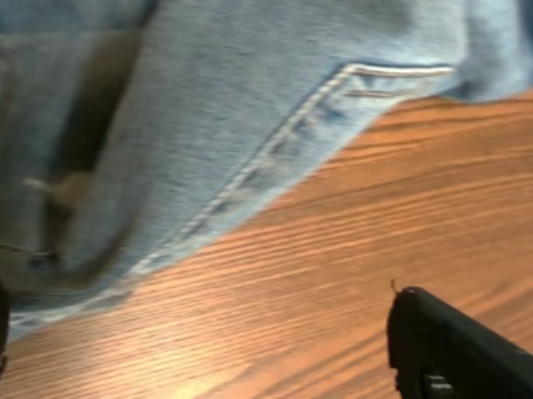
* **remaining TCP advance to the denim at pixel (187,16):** 4.2 cm
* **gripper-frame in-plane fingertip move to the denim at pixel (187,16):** 0.3 cm to the left; 4.7 cm up
